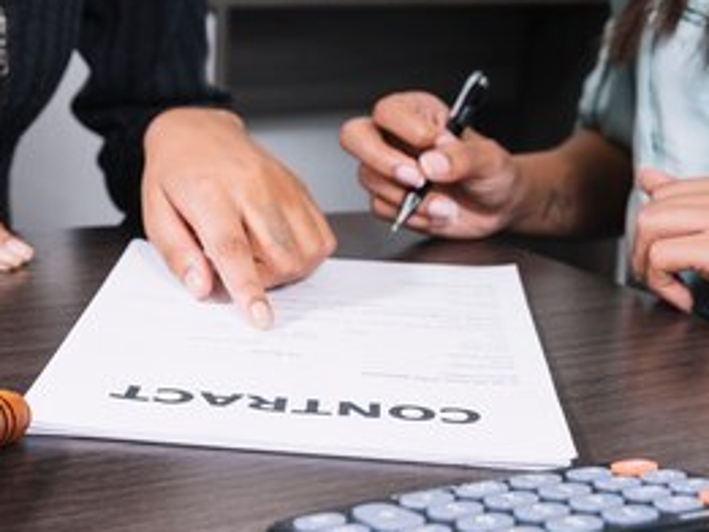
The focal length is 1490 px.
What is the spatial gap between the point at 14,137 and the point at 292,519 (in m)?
0.88

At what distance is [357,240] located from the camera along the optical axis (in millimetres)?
1039

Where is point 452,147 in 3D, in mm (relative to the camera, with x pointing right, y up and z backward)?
(70, 85, -1077)

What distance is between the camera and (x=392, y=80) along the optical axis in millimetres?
2776

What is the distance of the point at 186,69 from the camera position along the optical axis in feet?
4.46

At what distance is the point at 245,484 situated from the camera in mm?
581

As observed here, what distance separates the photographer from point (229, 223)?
884 millimetres

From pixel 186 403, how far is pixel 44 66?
65cm

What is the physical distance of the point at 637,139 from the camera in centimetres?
132

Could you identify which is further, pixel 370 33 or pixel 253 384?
pixel 370 33

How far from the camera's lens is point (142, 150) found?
118 cm

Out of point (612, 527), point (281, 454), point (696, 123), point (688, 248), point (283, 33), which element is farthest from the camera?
point (283, 33)

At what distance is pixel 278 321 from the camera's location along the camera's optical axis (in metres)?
0.81

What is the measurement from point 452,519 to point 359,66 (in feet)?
7.43

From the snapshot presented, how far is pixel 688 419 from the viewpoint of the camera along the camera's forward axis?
27.3 inches

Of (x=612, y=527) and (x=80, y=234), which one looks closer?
(x=612, y=527)

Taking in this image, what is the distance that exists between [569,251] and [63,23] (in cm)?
166

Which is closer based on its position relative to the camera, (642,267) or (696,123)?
(642,267)

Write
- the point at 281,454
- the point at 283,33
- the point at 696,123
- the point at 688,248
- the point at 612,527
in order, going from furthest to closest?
the point at 283,33 > the point at 696,123 > the point at 688,248 > the point at 281,454 > the point at 612,527

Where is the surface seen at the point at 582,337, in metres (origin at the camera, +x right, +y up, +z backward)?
(0.12, -0.04, -0.82)

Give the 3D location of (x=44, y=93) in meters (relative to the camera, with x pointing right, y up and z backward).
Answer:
(-0.27, 0.15, -1.28)

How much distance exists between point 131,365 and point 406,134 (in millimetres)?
430

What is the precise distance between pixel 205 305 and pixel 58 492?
0.28m
